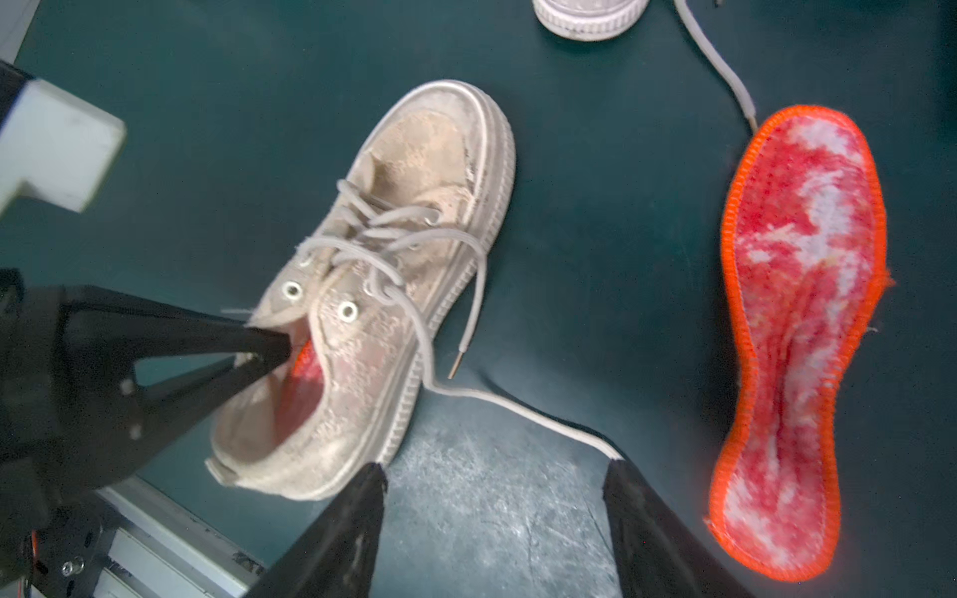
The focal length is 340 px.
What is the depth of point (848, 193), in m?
0.184
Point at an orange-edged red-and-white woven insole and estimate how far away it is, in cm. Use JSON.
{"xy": [802, 227], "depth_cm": 18.7}
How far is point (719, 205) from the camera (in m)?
0.206
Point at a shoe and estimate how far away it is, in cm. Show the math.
Pixel: (360, 297)
Edge pixels: (254, 489), (502, 114)
Size in the image = sqrt((502 - 254)^2 + (489 - 114)^2) = 450 px
Physical size: about 23.8 cm
Distance = focal length * physical size / size in the image = 340 * 23.8 / 450 = 18.0 cm
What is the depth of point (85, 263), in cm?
31.2
